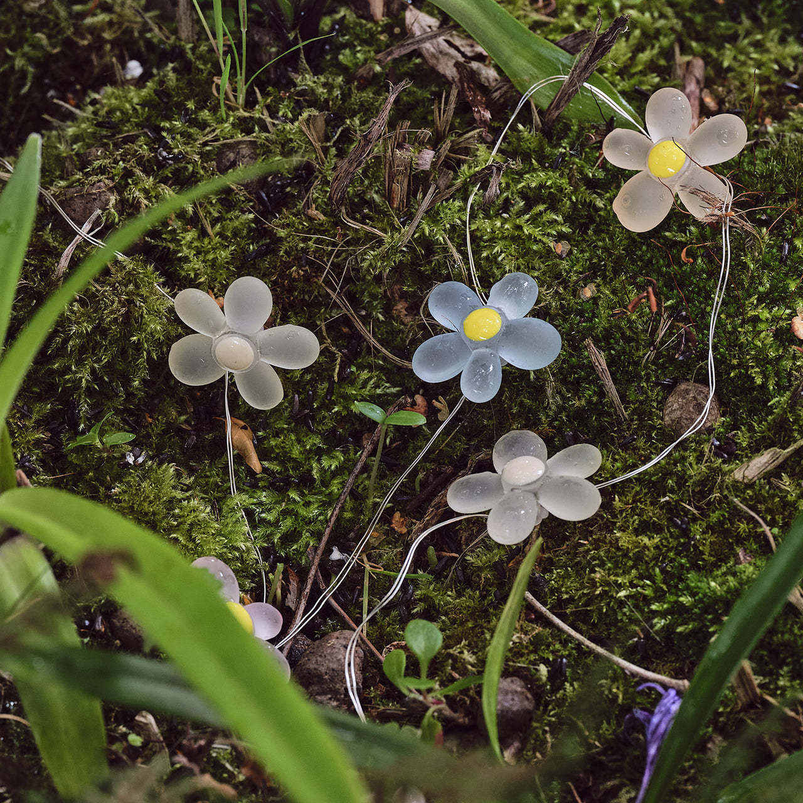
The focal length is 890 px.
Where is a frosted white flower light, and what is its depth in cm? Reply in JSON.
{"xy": [530, 486], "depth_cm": 19.0}
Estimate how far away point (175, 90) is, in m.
0.23
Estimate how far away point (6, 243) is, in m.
0.17
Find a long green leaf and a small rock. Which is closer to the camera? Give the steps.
Long green leaf: pixel (504, 645), depth: about 16.8 cm
Small rock: pixel (329, 670), depth: about 18.8 cm
Compare the depths: 16.8 < 18.8
Closer to the camera: long green leaf
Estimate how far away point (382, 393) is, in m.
0.21
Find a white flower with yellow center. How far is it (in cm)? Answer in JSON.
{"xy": [238, 342], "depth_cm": 19.9}
